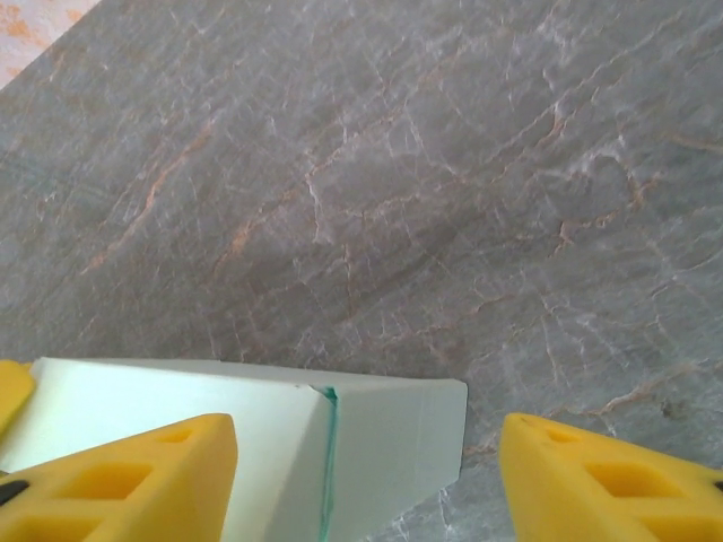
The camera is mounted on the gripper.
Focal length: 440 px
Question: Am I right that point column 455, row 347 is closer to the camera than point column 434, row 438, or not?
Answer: No

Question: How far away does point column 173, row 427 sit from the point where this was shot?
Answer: About 8.3 cm

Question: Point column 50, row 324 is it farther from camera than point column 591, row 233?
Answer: Yes

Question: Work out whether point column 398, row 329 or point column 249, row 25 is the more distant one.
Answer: Point column 249, row 25

